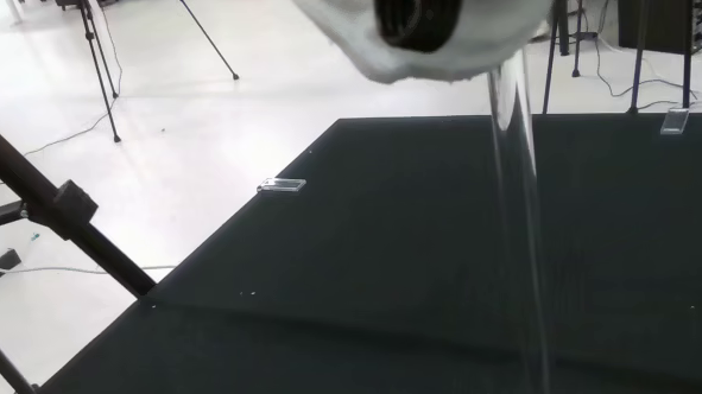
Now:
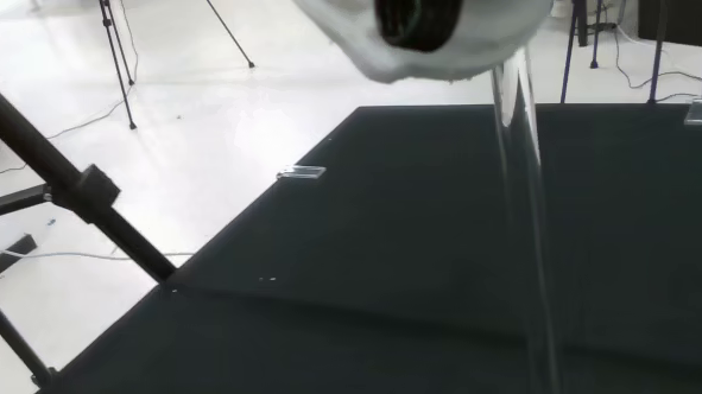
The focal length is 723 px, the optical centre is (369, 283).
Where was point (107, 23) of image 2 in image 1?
[90, 36]
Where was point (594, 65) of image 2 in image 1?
[576, 74]
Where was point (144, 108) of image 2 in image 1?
[128, 121]
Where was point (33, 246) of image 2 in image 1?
[17, 261]
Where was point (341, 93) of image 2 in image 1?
[325, 105]
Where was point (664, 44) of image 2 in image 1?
[644, 52]
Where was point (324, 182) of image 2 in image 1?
[305, 194]
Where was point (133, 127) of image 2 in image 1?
[118, 140]
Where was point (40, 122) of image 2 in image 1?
[24, 137]
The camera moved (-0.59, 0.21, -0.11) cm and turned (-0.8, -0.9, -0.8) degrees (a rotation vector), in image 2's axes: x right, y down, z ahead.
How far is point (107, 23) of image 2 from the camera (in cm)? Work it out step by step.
Match in image 1: (90, 36)
Lens distortion: small
With the camera's turn undone = (90, 36) rotated by (0.8, 0.9, 0.8) degrees = (105, 22)
Disparity in x = 105 - 107 = -2 px, too small to triangulate
Depth by eye ≈ 313.3 cm
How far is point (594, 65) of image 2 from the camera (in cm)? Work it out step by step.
Match in image 1: (576, 74)
Lens distortion: small
With the camera's turn undone = (576, 74) rotated by (0.8, 0.9, 0.8) degrees = (592, 65)
Disparity in x = 592 - 594 = -2 px, too small to triangulate
Depth by eye ≈ 260.3 cm
